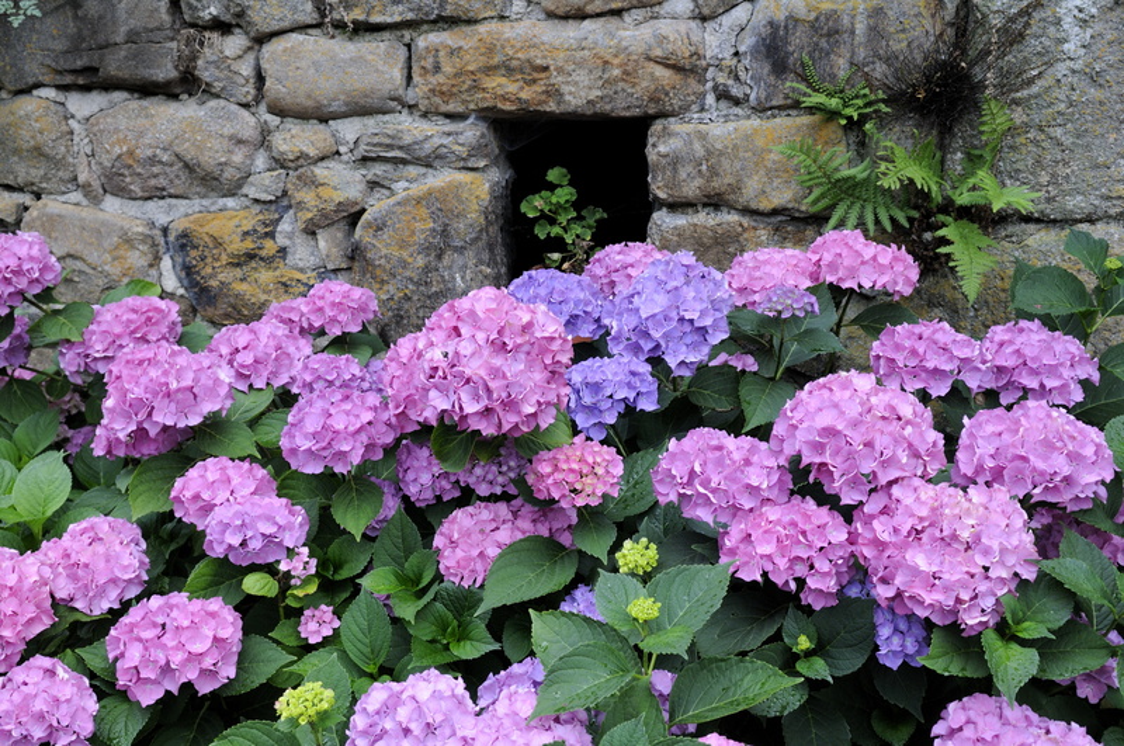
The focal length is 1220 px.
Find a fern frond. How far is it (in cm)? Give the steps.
Pixel: (967, 253)
Edges: (947, 215), (978, 294)
Span in the image = sqrt((978 - 947)^2 + (294 - 215)^2) = 85 px
Real span ≈ 12.3 cm
Distance from the camera = focal length * real span / span in the image = 1220 * 12.3 / 85 = 176.5 cm
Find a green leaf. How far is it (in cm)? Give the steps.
Pixel: (722, 687)
Edges: (669, 703), (798, 679)
Span in the image = sqrt((798 - 669)^2 + (703 - 679)^2) = 131 px
Real span ≈ 12.7 cm
Distance from the camera = focal length * real span / span in the image = 1220 * 12.7 / 131 = 118.3 cm
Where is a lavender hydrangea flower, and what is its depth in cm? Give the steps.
Pixel: (1030, 364)
Edges: (965, 365), (1099, 373)
Span in the image = sqrt((1099 - 965)^2 + (373 - 365)^2) = 134 px
Real span ≈ 16.4 cm
Distance from the camera = focal length * real span / span in the image = 1220 * 16.4 / 134 = 149.3 cm
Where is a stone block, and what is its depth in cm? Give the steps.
Pixel: (562, 69)
Edges: (413, 69), (706, 66)
Span in the image = sqrt((706 - 413)^2 + (69 - 66)^2) = 293 px
Real span ≈ 46.3 cm
Distance from the camera = focal length * real span / span in the image = 1220 * 46.3 / 293 = 192.8 cm
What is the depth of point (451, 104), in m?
1.998
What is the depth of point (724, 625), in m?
1.326
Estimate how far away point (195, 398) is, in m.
1.520
